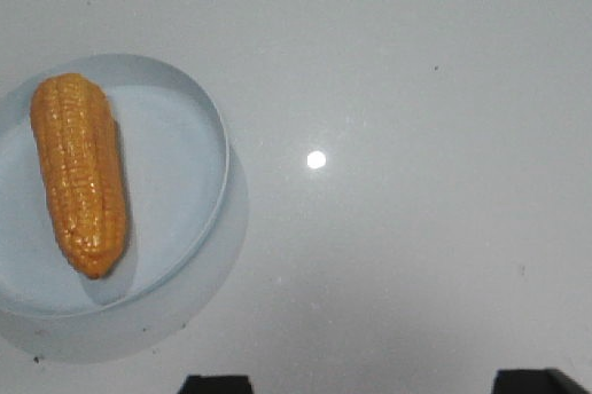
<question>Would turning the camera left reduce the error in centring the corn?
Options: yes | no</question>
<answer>yes</answer>
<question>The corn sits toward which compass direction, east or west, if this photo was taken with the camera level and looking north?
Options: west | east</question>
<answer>west</answer>
